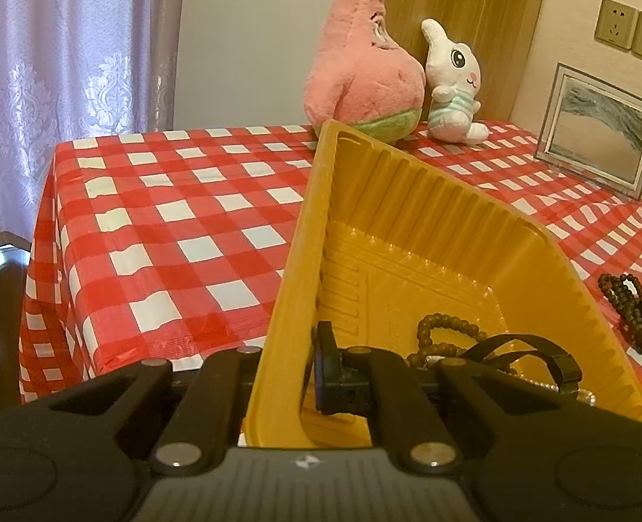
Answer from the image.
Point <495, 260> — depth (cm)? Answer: about 34.0 cm
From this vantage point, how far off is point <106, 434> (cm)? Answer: about 6.2 cm
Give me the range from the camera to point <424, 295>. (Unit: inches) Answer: about 11.8 in
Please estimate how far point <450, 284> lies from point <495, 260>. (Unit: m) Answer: about 0.049 m
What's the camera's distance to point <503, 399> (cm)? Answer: about 8.1 cm
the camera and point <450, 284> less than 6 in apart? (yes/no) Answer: no
